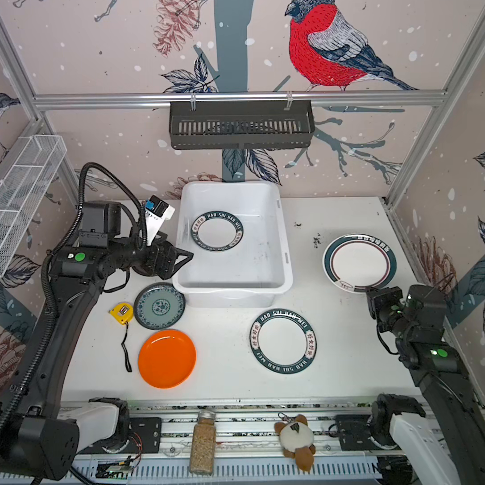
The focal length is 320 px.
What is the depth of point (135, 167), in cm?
117.6
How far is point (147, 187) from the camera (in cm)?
123.9
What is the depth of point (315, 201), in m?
1.251
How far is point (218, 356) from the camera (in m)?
0.868
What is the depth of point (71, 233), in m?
0.548
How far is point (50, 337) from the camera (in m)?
0.432
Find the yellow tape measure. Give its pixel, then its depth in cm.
(124, 312), 92.8 cm
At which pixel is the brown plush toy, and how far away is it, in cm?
(296, 436), 71.9 cm
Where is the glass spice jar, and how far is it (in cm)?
(205, 426), 71.9 cm
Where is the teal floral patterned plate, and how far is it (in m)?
(158, 306), 0.958 m
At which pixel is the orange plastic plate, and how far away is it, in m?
(166, 358), 0.848 m
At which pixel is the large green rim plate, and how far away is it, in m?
(283, 341), 0.895 m
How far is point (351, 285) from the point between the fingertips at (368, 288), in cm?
4.1
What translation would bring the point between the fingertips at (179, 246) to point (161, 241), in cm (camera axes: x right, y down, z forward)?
-4.4, -1.0, 2.1
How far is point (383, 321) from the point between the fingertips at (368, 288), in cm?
12.4
